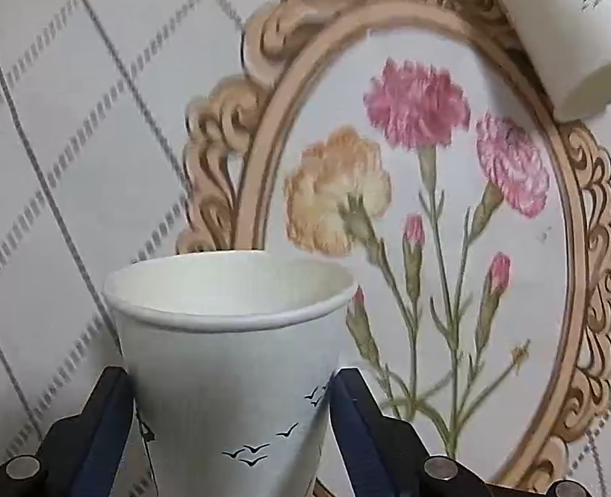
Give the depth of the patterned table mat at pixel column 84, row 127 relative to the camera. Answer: ~0.181 m
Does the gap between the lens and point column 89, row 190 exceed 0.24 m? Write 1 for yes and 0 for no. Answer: 0
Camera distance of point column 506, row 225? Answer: ~0.191 m
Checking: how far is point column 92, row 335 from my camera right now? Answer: ~0.173 m
